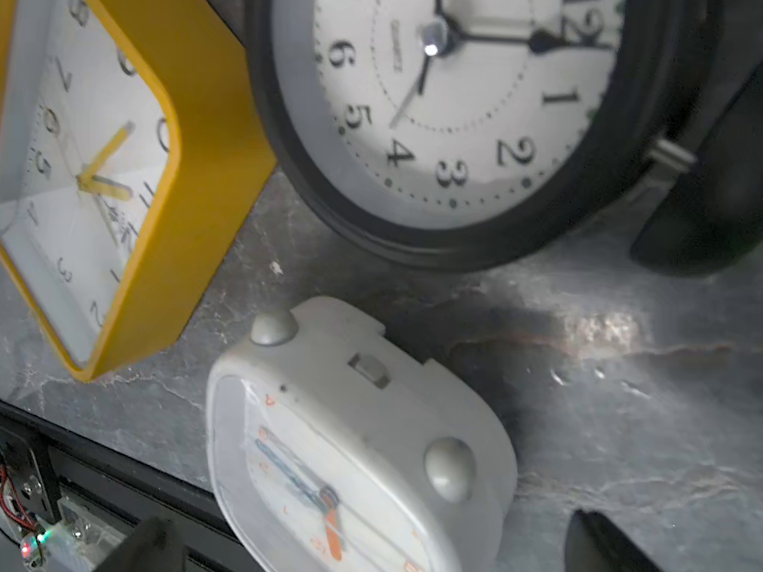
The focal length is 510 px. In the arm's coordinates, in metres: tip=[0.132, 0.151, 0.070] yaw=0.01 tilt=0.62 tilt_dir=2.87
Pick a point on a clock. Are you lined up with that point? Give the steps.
Clock: pixel (361, 455)
Spot straight below the gripper: (443, 458)
Error right in the image ≈ -0.017 m
Error up in the image ≈ -0.001 m
Image right, in the arm's axes = (cos(yaw), sin(yaw)) = (cos(0.01), sin(0.01)) = (1.000, 0.010)
Image up, in the arm's axes = (-sin(yaw), cos(yaw)) = (-0.010, 1.000)
Move = error right * image right + error up * image up = -0.017 * (1.000, 0.010) + (-0.001) * (-0.010, 1.000) = (-0.017, -0.001) m
Target = tip + move = (0.132, 0.151) + (-0.017, -0.001) = (0.115, 0.150) m
Distance to move = sqrt((-0.017)^2 + (-0.001)^2) = 0.017 m
Lined up (within 0.02 m)? 0.017 < 0.02, so yes
